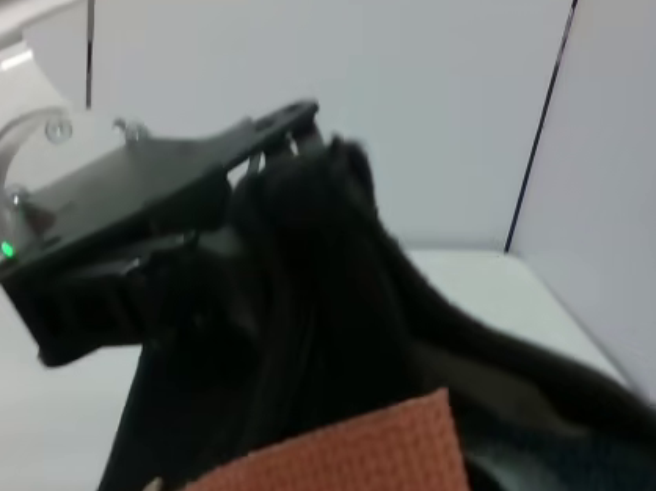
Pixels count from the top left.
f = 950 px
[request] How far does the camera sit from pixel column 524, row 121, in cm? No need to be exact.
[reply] 86 cm.
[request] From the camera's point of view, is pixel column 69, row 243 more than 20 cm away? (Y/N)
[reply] Y.
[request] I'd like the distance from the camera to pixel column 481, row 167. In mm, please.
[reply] 876 mm.
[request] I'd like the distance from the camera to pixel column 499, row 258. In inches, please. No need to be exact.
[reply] 36 in.
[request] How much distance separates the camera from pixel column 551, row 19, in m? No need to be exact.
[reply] 0.82 m.
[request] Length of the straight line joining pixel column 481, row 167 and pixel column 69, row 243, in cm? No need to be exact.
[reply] 67 cm.
